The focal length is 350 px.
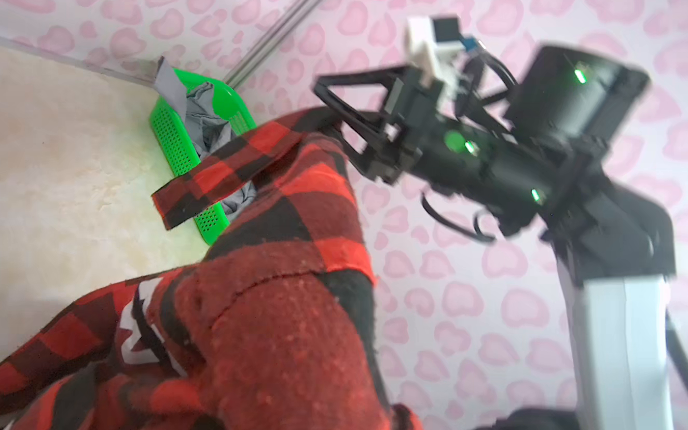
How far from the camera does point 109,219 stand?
48.4cm

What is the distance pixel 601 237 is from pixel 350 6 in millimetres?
687

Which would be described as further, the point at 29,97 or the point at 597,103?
the point at 29,97

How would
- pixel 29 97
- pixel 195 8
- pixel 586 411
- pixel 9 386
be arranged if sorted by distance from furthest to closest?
pixel 195 8 → pixel 29 97 → pixel 586 411 → pixel 9 386

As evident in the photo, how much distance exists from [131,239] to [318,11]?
635 mm

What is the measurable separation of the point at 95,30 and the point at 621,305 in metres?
0.797

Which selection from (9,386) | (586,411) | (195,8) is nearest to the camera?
(9,386)

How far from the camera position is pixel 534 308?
2.319 feet

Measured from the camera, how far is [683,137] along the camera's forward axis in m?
0.626

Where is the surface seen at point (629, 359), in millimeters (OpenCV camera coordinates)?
(211, 101, 319)

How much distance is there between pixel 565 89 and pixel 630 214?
9.1 cm

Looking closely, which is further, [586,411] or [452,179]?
[586,411]

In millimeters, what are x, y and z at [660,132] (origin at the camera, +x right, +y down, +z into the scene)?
(471, -122, 634)

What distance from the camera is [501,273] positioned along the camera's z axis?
72.0 centimetres

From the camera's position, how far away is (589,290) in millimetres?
306

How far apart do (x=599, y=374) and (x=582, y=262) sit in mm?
95

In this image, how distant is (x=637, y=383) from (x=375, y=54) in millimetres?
649

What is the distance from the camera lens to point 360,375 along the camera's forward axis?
0.277 feet

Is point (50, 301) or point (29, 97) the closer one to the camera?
point (50, 301)

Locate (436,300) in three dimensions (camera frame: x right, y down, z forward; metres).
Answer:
(0.175, 0.161, 0.763)

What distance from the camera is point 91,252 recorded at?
0.440m

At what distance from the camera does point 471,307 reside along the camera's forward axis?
741 millimetres

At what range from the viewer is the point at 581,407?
361 millimetres
